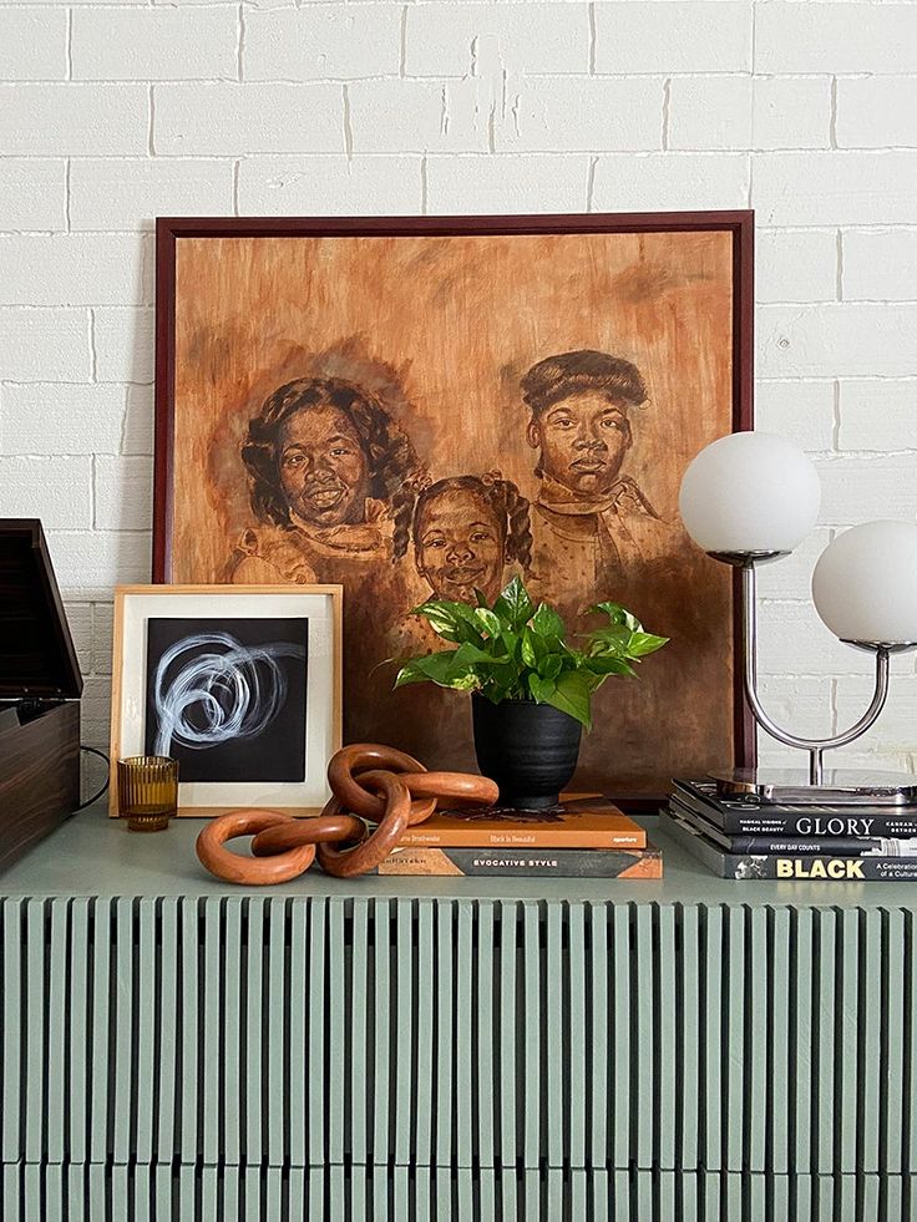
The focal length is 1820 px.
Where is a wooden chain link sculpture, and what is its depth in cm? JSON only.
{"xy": [342, 820], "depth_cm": 170.8}
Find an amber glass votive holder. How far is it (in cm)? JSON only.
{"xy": [147, 791], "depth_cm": 189.8}
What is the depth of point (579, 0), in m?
2.032
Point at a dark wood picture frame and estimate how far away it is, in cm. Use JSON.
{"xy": [416, 231], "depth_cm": 203.2}
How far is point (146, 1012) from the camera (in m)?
1.617
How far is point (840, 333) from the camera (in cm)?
203.4
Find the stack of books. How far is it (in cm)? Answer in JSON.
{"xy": [528, 842], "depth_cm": 171.3}
